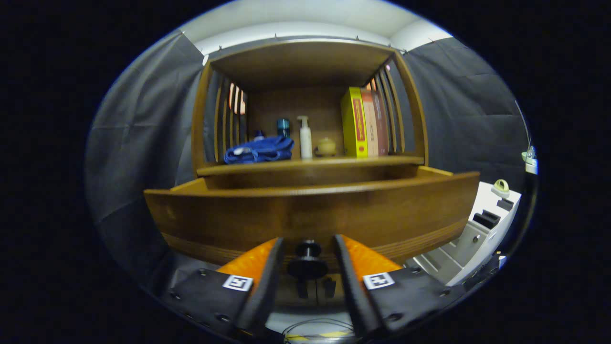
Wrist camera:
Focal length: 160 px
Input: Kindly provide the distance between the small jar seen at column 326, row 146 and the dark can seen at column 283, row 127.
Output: 0.223 meters.
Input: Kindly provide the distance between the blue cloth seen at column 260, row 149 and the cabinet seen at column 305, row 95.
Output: 0.476 meters.
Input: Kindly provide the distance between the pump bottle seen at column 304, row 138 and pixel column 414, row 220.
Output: 0.618 meters.
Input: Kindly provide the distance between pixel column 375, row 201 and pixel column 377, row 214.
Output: 0.018 meters.
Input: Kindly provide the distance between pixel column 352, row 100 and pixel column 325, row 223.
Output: 0.537 meters.
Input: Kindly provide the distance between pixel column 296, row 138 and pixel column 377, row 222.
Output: 0.667 meters.
